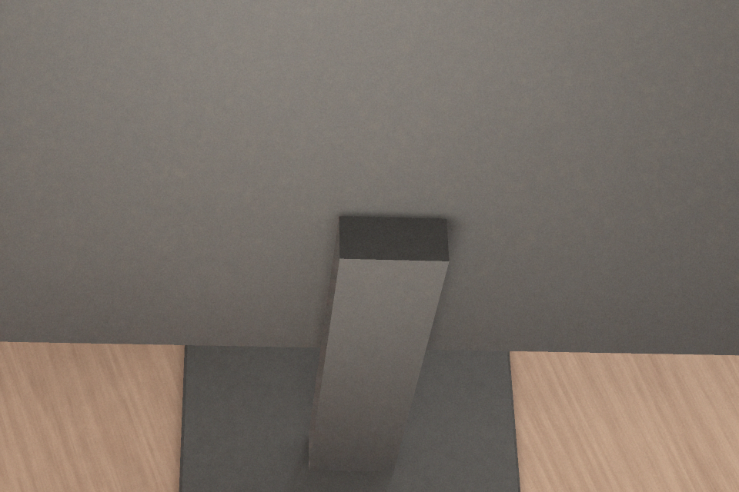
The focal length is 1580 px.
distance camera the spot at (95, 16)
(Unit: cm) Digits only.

66.3

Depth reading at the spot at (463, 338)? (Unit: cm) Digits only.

92.4

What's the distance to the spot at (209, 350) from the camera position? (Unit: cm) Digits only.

105.7

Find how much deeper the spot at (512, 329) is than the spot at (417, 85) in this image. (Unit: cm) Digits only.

20.5

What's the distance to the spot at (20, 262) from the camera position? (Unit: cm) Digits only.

83.6

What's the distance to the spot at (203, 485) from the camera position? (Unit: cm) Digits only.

100.8

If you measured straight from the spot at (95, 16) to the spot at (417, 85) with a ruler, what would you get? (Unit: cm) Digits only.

14.7

